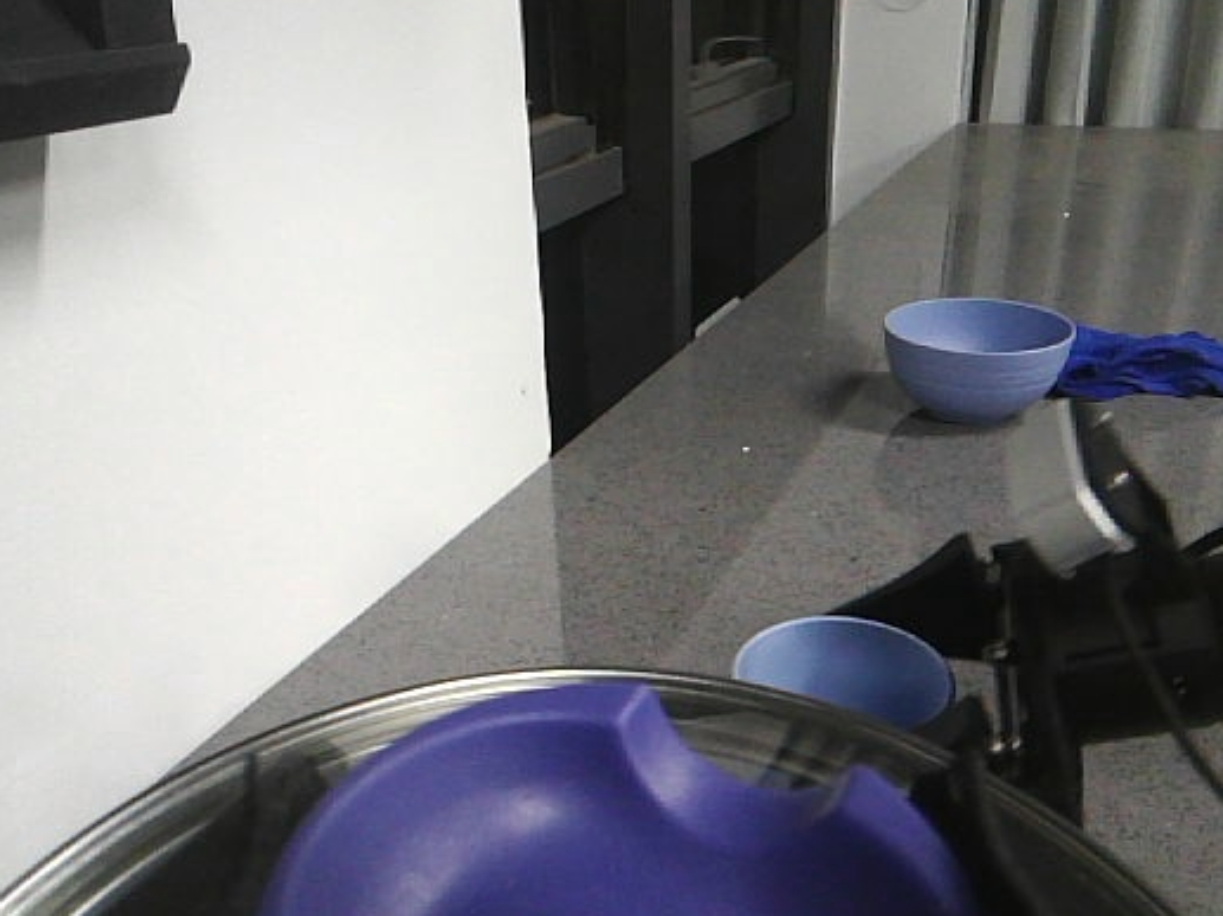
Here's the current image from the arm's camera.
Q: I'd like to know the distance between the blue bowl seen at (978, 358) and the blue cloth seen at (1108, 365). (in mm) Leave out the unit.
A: 182
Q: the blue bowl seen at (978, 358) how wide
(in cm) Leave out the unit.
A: 12.8
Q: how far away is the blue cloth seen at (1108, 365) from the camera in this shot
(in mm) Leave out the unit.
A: 989
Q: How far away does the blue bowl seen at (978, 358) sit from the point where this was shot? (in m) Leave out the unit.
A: 0.876
